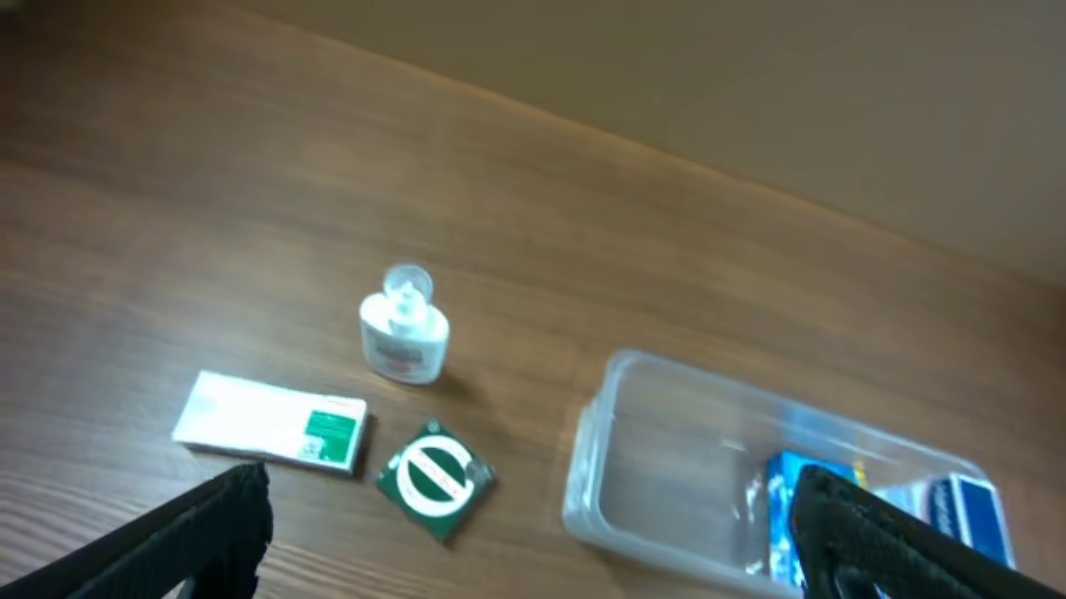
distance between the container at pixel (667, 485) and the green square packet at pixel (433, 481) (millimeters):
198
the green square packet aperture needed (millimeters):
69
